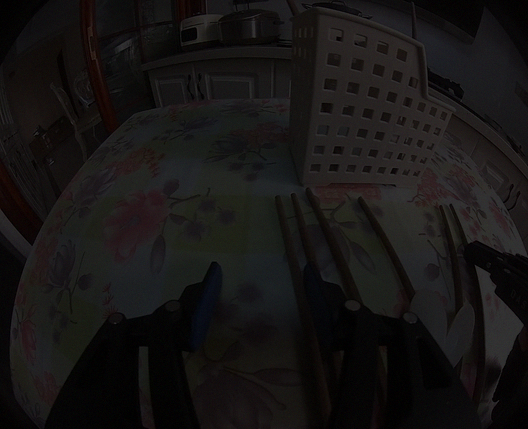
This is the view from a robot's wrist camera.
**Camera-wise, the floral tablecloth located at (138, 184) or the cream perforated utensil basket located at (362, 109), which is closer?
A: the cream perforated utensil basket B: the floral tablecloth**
A

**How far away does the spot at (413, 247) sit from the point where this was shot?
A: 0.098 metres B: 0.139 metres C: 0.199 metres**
B

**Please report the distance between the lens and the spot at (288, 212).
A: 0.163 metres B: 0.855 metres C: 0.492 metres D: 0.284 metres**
A

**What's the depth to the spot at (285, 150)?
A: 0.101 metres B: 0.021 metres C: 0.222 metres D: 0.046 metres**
C

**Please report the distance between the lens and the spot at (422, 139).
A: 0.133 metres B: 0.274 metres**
A

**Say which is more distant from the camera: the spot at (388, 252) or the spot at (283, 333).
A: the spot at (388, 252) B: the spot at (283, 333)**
A

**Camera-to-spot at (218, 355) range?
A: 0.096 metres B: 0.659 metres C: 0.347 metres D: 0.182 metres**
A

